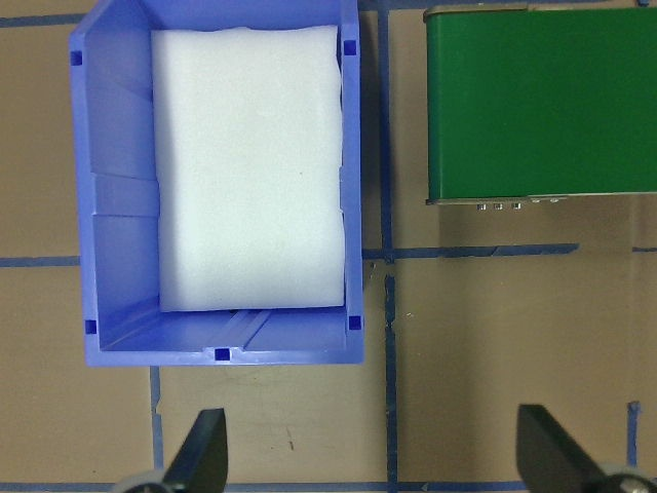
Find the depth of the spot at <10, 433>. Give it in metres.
0.496

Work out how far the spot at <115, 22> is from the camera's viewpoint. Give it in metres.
0.371

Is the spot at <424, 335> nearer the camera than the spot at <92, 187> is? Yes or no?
No

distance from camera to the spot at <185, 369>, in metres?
0.482

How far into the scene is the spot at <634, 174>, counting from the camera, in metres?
0.384

